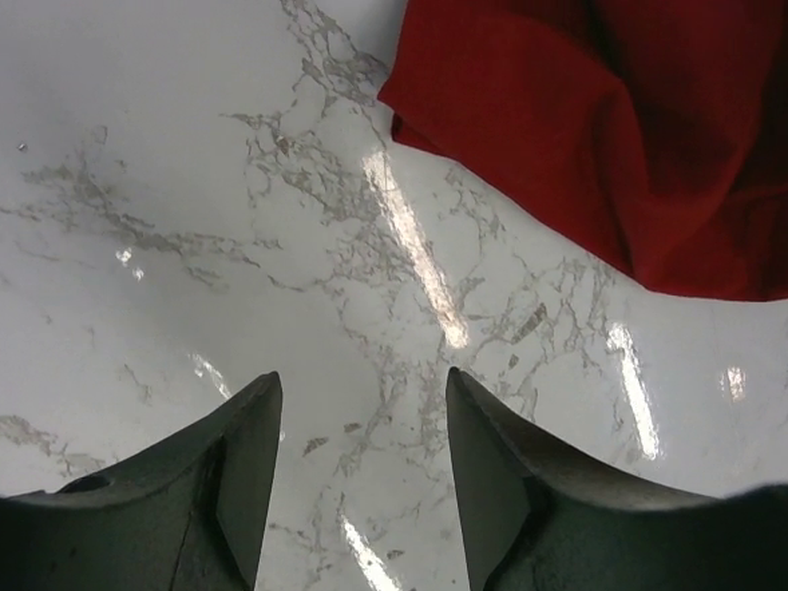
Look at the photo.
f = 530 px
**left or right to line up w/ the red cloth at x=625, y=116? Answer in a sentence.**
From the hand's current position, the red cloth at x=625, y=116 is to the right.

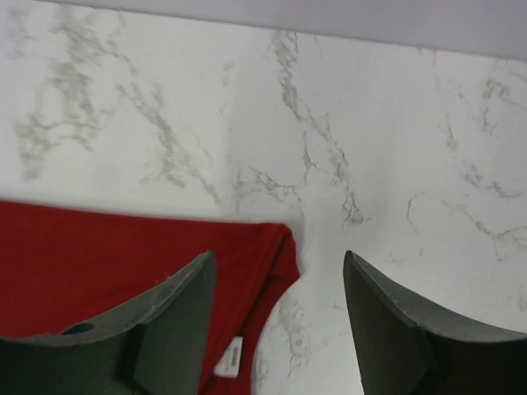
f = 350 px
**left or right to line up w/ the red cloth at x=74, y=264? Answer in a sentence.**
From the hand's current position, the red cloth at x=74, y=264 is to the left.

